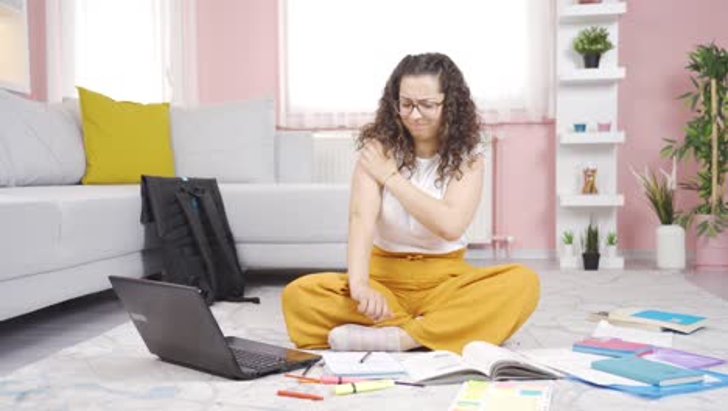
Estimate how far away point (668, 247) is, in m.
3.795
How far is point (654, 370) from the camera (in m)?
1.588
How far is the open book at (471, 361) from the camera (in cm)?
159.4
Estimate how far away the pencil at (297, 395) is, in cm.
152.1
